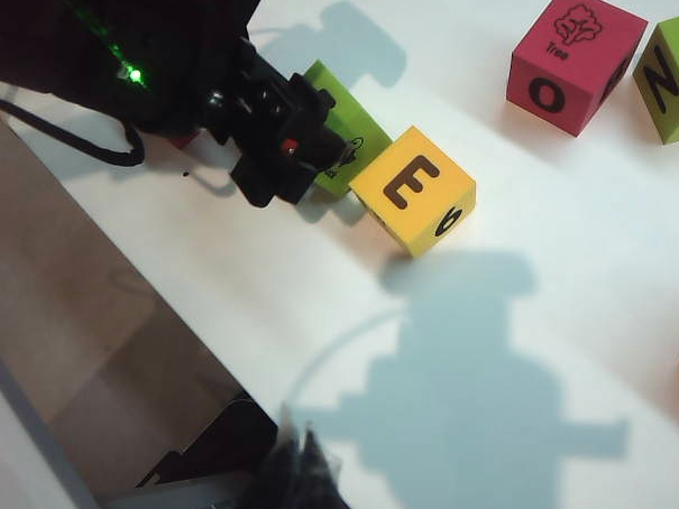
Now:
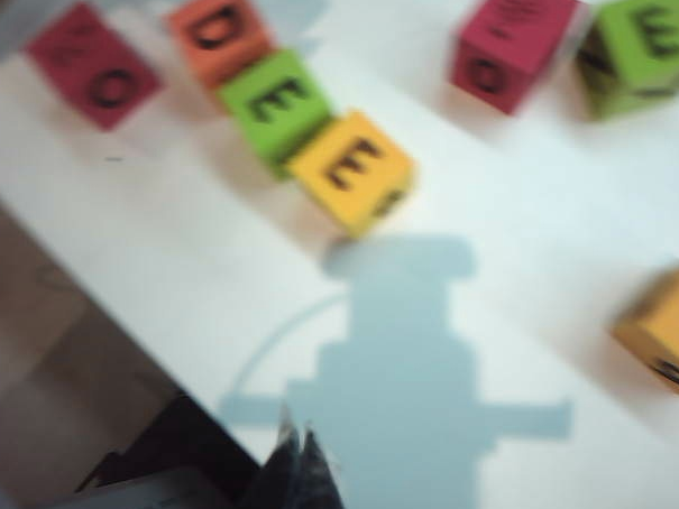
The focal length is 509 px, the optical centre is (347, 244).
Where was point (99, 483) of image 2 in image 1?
[158, 480]
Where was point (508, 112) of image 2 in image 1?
[571, 132]
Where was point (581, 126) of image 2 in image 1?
[646, 146]
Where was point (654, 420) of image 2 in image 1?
out of view
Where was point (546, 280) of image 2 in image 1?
[608, 302]
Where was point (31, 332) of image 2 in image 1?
[102, 333]
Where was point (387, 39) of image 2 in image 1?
[447, 60]
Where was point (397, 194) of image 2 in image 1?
[458, 213]
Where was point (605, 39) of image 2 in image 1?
[669, 58]
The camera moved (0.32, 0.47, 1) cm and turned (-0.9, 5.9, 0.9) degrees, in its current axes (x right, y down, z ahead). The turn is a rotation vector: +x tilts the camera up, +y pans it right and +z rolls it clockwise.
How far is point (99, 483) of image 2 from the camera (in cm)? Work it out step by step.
In image 1: (158, 480)
Lens distortion: small
With the camera's turn undone = (158, 480) rotated by (0.9, -5.9, -0.9) degrees = (101, 484)
Parallax in x = 101 − 99 = 2 px, too small to triangulate
Depth by eye ≈ 92.6 cm
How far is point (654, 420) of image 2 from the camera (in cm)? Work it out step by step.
In image 1: out of view, so can't triangulate
Depth by eye ≈ 27.2 cm
